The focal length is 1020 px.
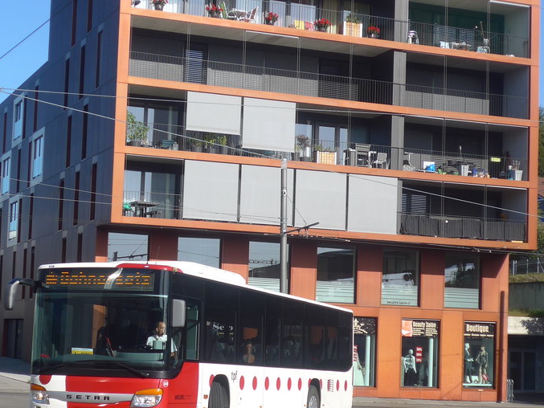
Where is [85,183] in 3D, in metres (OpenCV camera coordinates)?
(-8.15, -0.89, 44.50)

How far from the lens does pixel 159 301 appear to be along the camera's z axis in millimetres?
17190

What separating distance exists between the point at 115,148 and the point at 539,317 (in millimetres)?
22687

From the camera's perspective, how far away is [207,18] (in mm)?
41235

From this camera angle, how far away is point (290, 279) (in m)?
42.6

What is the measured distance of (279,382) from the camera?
21.3 m

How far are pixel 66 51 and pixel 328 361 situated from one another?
2902 centimetres

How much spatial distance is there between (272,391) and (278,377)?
16.1 inches

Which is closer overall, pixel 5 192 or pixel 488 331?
pixel 488 331

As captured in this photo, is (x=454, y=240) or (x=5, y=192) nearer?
(x=454, y=240)

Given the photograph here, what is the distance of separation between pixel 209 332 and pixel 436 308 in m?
27.6

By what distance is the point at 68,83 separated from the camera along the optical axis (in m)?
48.0

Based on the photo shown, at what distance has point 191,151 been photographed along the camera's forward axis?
41.0m

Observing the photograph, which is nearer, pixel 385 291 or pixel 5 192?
pixel 385 291

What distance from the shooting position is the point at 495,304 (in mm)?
45741

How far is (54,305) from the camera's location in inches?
693

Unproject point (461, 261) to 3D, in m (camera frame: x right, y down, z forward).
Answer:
(8.47, 2.57, 45.52)

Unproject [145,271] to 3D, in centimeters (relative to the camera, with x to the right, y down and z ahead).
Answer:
(-217, 116, 1738)

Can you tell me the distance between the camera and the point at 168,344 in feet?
56.0

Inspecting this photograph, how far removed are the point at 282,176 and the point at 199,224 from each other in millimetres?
4409

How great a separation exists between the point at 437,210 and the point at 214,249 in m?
10.8
